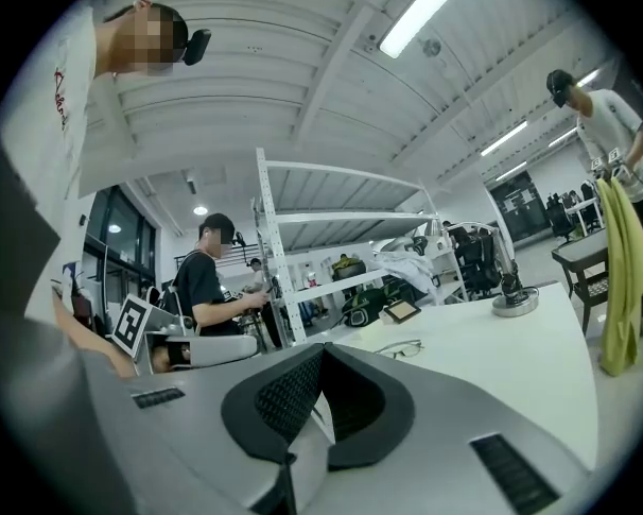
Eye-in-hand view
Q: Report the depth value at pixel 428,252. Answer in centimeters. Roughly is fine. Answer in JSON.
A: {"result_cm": 47}
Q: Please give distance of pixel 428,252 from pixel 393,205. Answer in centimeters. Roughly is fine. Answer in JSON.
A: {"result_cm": 187}
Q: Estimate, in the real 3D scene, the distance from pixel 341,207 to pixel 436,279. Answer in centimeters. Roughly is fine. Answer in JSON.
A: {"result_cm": 139}
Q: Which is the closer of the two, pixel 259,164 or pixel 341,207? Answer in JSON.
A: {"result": "pixel 259,164"}
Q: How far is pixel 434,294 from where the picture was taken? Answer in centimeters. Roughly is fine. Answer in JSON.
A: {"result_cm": 110}
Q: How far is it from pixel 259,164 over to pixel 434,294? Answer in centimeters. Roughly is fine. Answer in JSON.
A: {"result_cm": 157}
